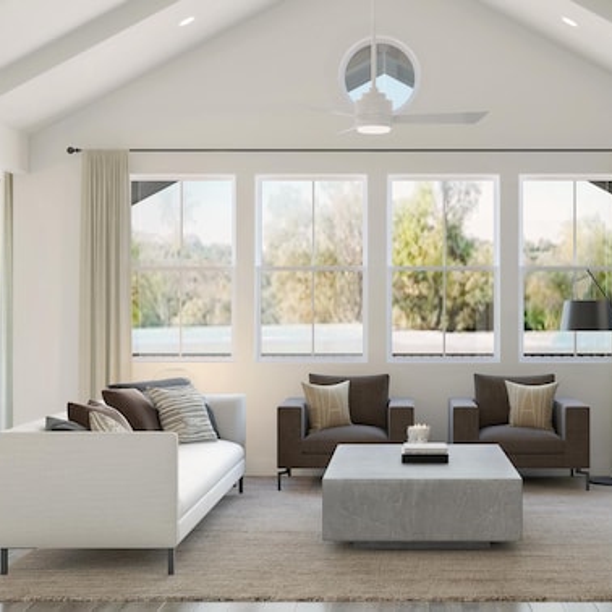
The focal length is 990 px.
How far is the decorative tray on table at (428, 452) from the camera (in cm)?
658.2
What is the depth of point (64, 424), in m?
5.68
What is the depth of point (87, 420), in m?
5.87
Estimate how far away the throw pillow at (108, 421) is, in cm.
587.9
